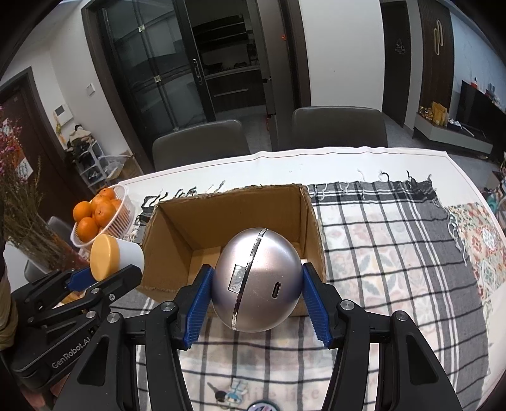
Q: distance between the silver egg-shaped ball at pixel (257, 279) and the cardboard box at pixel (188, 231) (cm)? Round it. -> Roughly 27cm in a straight line.
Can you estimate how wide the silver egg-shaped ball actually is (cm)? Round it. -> Around 5cm, I'd say.
